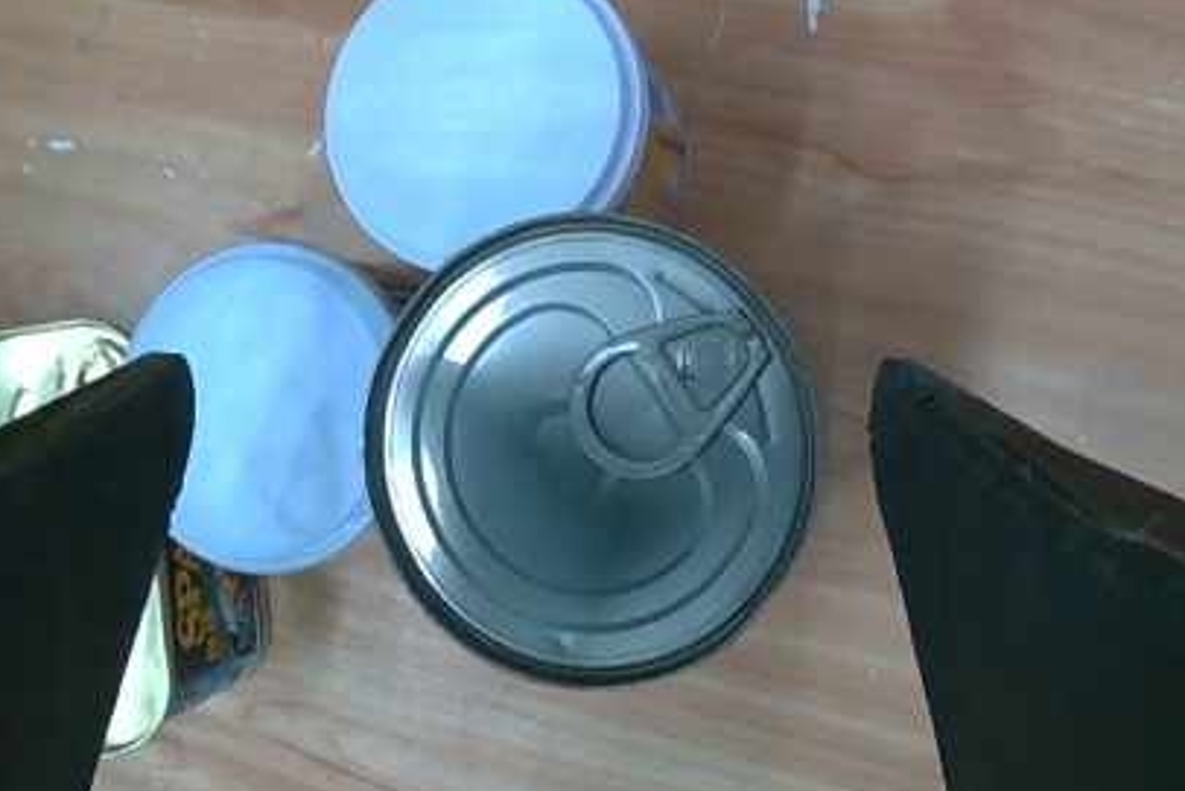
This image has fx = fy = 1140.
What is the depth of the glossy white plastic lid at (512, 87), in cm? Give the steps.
Physical size ≈ 6.6 cm
Edges: (328, 149), (635, 46)
Size in pixels = √((635 - 328)² + (149 - 46)²) = 324 px
Depth = focal length × physical size / size in pixels = 1140 × 6.6 / 324 = 23.2 cm
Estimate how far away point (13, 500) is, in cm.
10.5
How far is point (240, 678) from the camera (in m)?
0.295
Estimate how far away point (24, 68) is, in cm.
34.0
